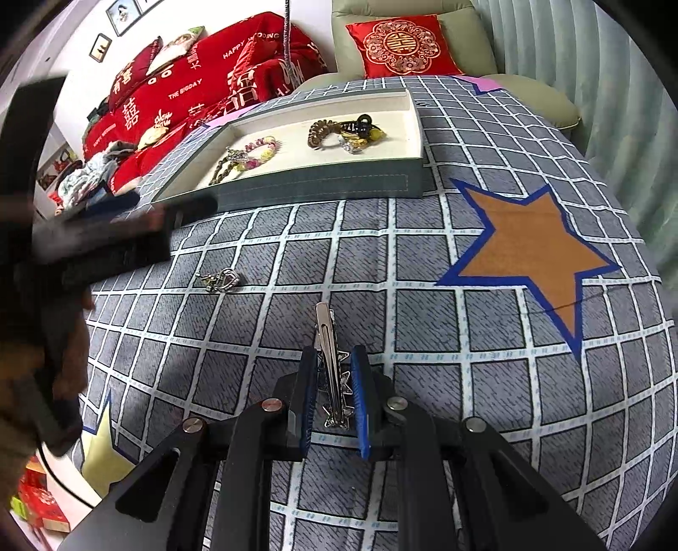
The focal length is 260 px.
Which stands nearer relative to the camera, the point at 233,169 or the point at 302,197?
the point at 302,197

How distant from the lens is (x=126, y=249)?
0.08 m

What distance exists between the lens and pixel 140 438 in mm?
127

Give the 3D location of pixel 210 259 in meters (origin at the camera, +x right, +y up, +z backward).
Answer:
(-0.103, 0.026, -0.203)

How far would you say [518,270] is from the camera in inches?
5.17

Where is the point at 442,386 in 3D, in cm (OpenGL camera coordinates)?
(5.3, -4.6, -11.1)

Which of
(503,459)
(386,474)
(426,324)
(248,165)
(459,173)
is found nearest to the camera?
(503,459)

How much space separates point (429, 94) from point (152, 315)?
0.49 m

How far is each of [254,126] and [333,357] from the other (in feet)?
1.28

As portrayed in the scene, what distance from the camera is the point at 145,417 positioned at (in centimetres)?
13.6

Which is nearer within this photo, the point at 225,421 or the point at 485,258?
the point at 225,421

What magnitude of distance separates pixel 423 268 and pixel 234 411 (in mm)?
138

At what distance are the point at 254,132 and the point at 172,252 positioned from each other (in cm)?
25.5

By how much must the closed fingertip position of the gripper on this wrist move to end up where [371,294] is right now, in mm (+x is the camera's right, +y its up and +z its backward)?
(22, 34, -19)

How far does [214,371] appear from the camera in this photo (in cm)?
14.5

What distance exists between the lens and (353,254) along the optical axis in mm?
167

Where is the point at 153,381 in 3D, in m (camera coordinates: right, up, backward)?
(-0.132, -0.068, -0.151)

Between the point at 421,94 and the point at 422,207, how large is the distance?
0.31 m

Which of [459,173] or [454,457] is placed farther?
[459,173]

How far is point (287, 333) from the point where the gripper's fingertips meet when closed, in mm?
35

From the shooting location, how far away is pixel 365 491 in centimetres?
9.2

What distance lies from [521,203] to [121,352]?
36.4cm

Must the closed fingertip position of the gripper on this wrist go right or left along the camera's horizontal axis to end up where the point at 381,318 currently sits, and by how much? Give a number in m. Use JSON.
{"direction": "right", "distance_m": 0.026}

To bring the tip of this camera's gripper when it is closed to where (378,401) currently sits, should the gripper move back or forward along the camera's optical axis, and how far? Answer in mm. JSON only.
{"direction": "back", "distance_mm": 49}

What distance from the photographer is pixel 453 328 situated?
125 millimetres

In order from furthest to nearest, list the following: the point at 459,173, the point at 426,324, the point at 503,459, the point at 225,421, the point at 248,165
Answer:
the point at 248,165
the point at 459,173
the point at 426,324
the point at 225,421
the point at 503,459

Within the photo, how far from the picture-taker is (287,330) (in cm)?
14.9
